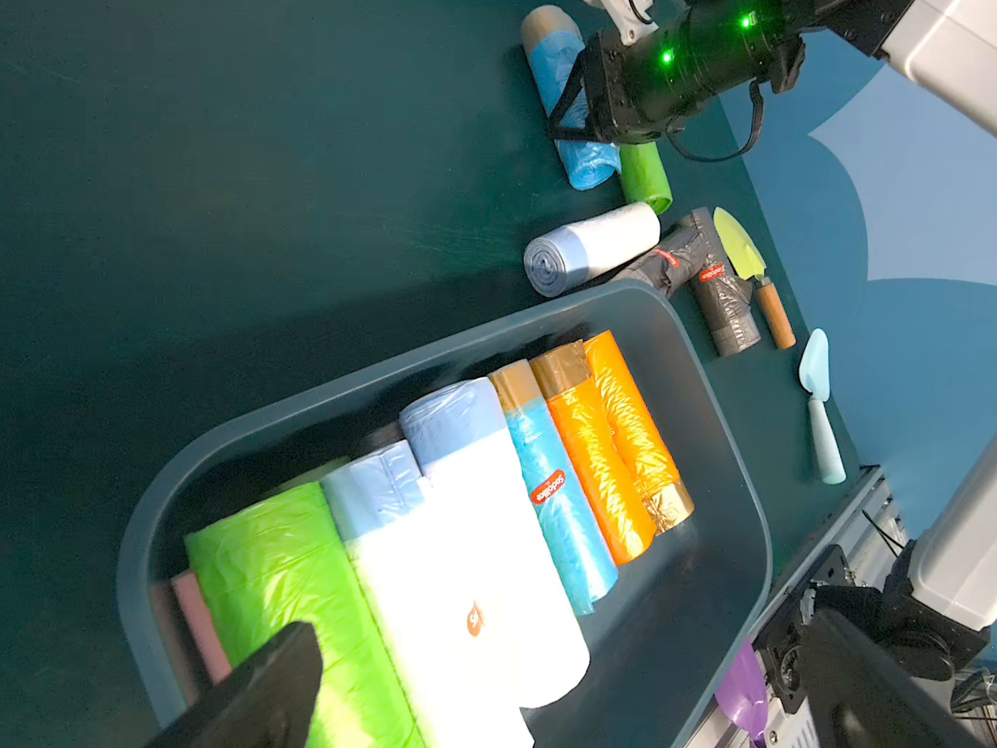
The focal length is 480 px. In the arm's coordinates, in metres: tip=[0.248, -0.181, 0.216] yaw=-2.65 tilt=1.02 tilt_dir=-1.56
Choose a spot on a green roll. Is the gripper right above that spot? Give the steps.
Green roll: at (268, 559)
Spot straight below the gripper: (363, 597)
Gap right in the picture: about -0.036 m
Gap up in the picture: about 0.013 m
Picture right, in the arm's axes = (cos(yaw), sin(yaw)) = (cos(-2.65), sin(-2.65)) = (-0.882, -0.472)
Picture up, in the arm's axes = (-sin(yaw), cos(yaw)) = (0.472, -0.882)
Move = gap right * picture right + gap up * picture up = -0.036 * (-0.882, -0.472) + 0.013 * (0.472, -0.882) = (0.038, 0.006) m
Target = tip + move = (0.248, -0.181) + (0.038, 0.006) = (0.286, -0.175) m
Distance to move = sqrt(0.038^2 + 0.006^2) = 0.038 m
Lined up (within 0.02 m)? 0.038 >= 0.02, so no
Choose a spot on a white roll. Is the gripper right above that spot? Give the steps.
White roll: at (582, 250)
Spot straight below the gripper: (363, 597)
Gap right in the picture: about 0.144 m
Gap up in the picture: about 0.221 m
Picture right, in the arm's axes = (cos(yaw), sin(yaw)) = (cos(-2.65), sin(-2.65)) = (-0.882, -0.472)
Picture up, in the arm's axes = (-sin(yaw), cos(yaw)) = (0.472, -0.882)
Move = gap right * picture right + gap up * picture up = 0.144 * (-0.882, -0.472) + 0.221 * (0.472, -0.882) = (-0.023, -0.263) m
Target = tip + move = (0.248, -0.181) + (-0.023, -0.263) = (0.225, -0.444) m
Distance to move = sqrt((-0.023)^2 + (-0.263)^2) = 0.264 m
Lined up (within 0.02 m)? 0.264 >= 0.02, so no
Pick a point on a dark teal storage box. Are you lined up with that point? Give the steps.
Dark teal storage box: at (662, 630)
Spot straight below the gripper: (363, 597)
Gap right in the picture: about 0.233 m
Gap up in the picture: about -0.032 m
Picture right, in the arm's axes = (cos(yaw), sin(yaw)) = (cos(-2.65), sin(-2.65)) = (-0.882, -0.472)
Picture up, in the arm's axes = (-sin(yaw), cos(yaw)) = (0.472, -0.882)
Move = gap right * picture right + gap up * picture up = 0.233 * (-0.882, -0.472) + (-0.032) * (0.472, -0.882) = (-0.221, -0.082) m
Target = tip + move = (0.248, -0.181) + (-0.221, -0.082) = (0.027, -0.263) m
Distance to move = sqrt((-0.221)^2 + (-0.082)^2) = 0.236 m
Lined up (within 0.02 m)? 0.236 >= 0.02, so no
